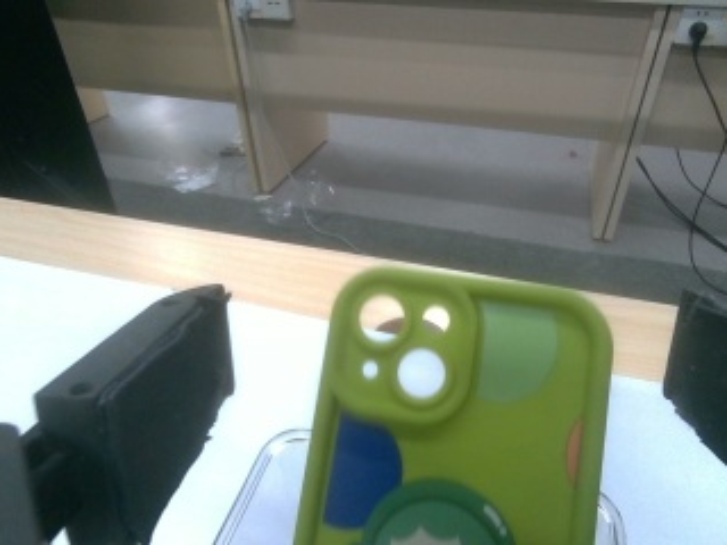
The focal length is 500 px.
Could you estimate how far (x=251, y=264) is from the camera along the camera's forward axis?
0.388 meters

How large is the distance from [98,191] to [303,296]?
1.229 metres

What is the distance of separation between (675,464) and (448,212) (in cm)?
150.7

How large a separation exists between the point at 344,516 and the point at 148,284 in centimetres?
27.9

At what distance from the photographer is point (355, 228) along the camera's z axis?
1.609 metres

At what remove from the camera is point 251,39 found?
59.32 inches

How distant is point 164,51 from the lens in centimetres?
161.5

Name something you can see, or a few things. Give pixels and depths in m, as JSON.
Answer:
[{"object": "phone case", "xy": [455, 409], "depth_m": 0.135}]

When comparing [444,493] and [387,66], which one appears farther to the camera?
[387,66]

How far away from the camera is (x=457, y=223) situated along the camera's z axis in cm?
162.2

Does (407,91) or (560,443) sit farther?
(407,91)

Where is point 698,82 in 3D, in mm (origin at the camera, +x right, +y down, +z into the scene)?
(853, -484, 1184)

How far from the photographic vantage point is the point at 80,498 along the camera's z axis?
0.216 ft

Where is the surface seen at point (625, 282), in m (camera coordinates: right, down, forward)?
(0.747, 0.029, 1.347)

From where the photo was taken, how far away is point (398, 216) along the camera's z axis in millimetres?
1665

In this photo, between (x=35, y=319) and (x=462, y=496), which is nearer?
(x=462, y=496)

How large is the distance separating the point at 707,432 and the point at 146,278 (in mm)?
365

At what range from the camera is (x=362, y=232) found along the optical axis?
159.1 centimetres
